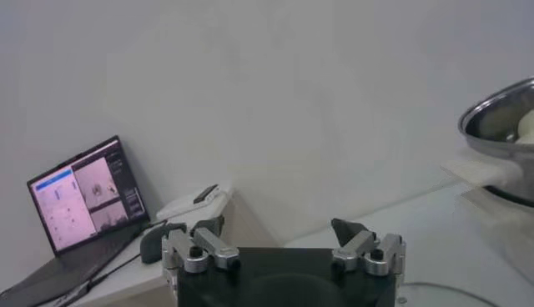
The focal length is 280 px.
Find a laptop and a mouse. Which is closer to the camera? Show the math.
Laptop: at (86, 195), depth ~ 76.7 cm
Mouse: at (151, 242), depth ~ 47.3 cm
Comparison: 47.3 < 76.7
Closer to the camera: mouse
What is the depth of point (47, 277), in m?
0.644
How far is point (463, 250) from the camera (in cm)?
45.7
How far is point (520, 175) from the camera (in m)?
0.286
